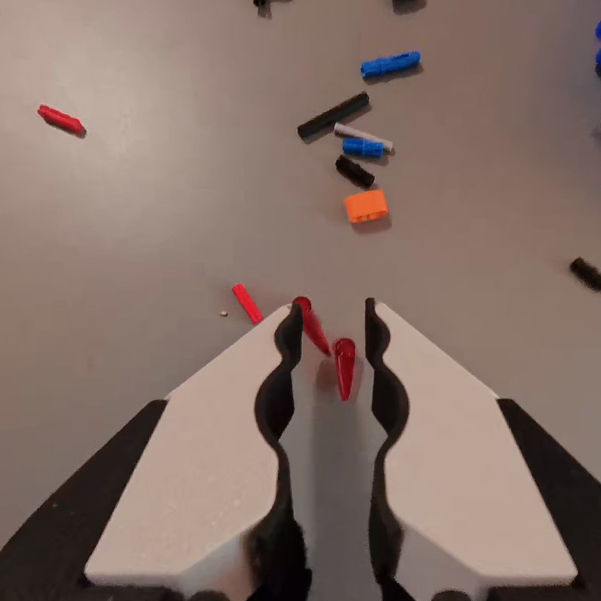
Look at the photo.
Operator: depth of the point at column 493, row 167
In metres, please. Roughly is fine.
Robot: 0.19
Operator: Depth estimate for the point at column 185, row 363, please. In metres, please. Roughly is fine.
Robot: 0.17
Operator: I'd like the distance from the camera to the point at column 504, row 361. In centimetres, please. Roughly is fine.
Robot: 17
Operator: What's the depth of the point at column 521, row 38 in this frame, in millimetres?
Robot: 203
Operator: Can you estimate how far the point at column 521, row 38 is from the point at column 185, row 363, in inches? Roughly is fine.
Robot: 8
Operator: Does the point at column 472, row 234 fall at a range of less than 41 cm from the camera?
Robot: yes
